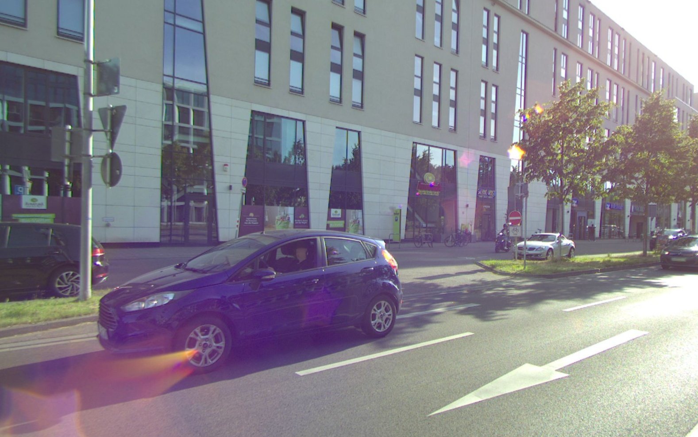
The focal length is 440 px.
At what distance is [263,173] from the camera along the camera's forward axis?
77.9 feet

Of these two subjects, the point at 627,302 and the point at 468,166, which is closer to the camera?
the point at 627,302

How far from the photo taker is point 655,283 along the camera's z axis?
494 inches

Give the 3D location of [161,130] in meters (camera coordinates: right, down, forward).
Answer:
(-8.56, -3.85, 20.42)

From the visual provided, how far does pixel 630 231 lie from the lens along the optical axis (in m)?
56.1

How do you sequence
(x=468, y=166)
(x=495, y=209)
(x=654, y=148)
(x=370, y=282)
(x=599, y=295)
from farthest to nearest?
(x=495, y=209) > (x=468, y=166) > (x=654, y=148) > (x=599, y=295) > (x=370, y=282)

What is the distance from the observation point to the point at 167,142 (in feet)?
68.7

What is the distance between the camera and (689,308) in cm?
833

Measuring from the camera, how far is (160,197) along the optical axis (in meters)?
20.5

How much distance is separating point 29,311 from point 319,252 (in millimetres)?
4454

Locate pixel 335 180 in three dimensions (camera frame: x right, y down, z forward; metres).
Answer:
(-0.83, -2.22, 26.67)

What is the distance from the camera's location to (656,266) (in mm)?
18851

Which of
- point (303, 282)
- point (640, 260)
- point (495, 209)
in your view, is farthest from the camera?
point (495, 209)

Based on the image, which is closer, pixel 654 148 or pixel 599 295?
pixel 599 295

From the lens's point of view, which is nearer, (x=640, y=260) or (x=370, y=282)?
(x=370, y=282)

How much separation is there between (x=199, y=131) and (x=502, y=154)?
82.7 ft

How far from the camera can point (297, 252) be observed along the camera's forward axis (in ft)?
21.7

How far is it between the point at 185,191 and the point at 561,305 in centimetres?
1769

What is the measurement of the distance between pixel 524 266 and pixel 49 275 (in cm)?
1366

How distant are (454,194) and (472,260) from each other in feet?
48.3

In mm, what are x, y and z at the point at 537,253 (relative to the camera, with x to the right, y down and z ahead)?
(8700, 1554, 20043)

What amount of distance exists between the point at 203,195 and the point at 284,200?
452cm

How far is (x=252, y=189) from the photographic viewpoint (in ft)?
76.7
